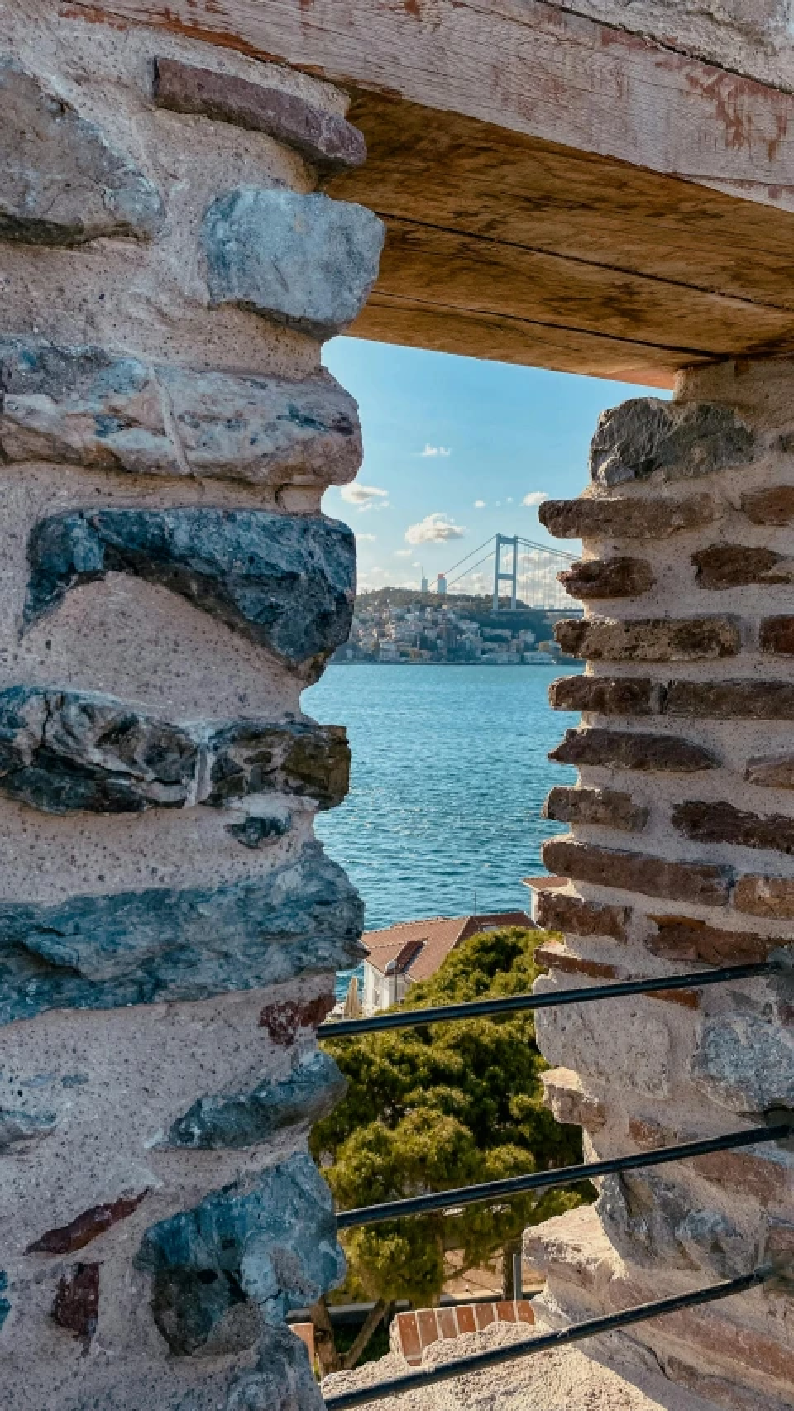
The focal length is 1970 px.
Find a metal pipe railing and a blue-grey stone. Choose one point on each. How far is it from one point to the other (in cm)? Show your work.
Metal pipe railing: pixel (543, 1001), depth ≈ 248.0 cm
Blue-grey stone: pixel (214, 569), depth ≈ 219.0 cm
Offset across the image ≈ 65.3 cm
Depth offset = 248.0 − 219.0 = 29.0 cm
Total distance = √(offset across the image² + depth offset²) = √(65.3² + 29.0²) = 71.4 cm
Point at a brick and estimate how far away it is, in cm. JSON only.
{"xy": [260, 113], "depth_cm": 221.0}
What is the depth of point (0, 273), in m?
2.156
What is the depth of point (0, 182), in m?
2.137
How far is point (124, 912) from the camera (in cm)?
218.0
